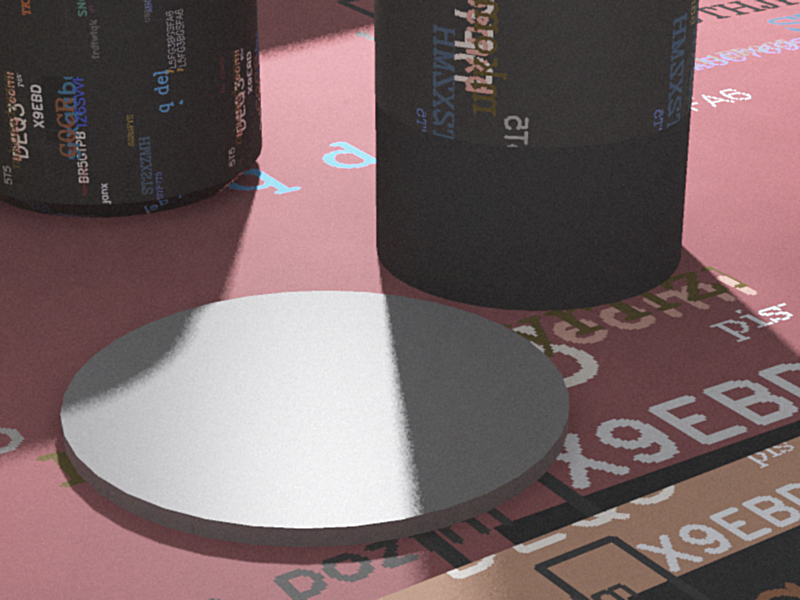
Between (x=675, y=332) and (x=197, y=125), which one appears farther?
(x=197, y=125)

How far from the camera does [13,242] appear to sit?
453 mm

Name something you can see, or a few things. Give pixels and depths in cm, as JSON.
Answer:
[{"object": "coaster", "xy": [315, 418], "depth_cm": 36.0}]

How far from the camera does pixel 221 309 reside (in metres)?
0.407

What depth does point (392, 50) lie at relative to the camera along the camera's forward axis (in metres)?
0.411

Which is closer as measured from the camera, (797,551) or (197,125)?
(797,551)

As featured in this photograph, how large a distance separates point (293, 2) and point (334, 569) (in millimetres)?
379

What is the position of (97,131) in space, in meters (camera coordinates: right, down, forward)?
(-0.076, -0.042, 0.452)

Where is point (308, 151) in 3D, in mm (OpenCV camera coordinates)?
(-26, -42, 515)

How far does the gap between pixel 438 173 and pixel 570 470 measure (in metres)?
0.090

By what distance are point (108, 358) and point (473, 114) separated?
0.096m

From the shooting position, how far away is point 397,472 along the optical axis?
1.117ft

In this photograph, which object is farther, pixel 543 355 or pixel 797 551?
pixel 543 355

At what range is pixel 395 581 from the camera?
1.030ft

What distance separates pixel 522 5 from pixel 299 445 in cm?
10.9

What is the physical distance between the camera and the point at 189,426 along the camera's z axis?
1.171 feet

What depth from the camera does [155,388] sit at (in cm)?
37.2

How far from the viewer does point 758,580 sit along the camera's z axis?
210mm
